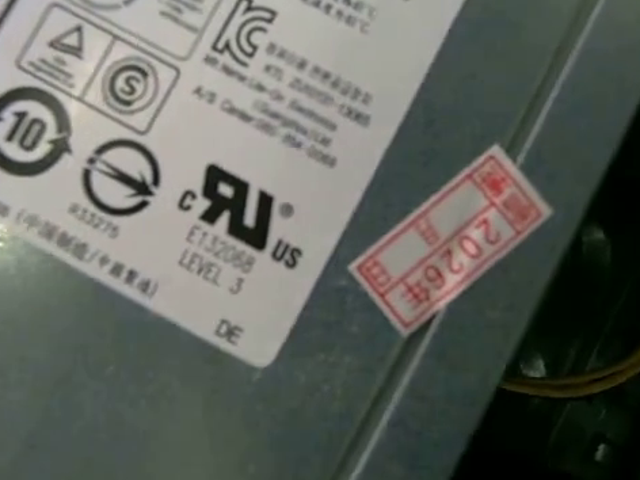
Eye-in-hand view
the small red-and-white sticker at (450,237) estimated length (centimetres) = 1.5
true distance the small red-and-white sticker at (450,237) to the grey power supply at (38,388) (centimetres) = 3.3
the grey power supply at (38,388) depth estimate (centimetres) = 4.0
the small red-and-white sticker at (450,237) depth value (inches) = 1.6
